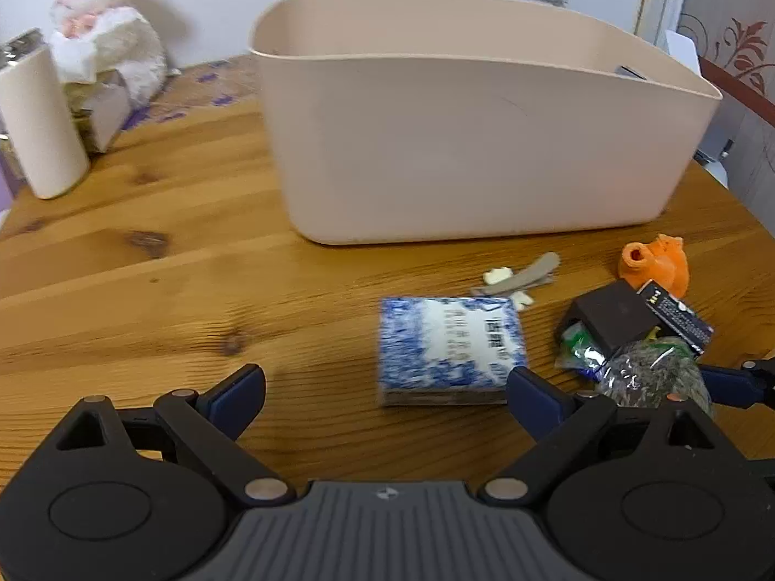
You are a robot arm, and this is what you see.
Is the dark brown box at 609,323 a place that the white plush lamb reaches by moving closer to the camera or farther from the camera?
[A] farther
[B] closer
[B] closer
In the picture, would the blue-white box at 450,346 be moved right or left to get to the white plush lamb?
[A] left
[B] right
[A] left
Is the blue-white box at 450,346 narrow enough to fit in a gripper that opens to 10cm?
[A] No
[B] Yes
[B] Yes
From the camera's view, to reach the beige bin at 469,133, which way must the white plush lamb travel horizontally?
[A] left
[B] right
[B] right
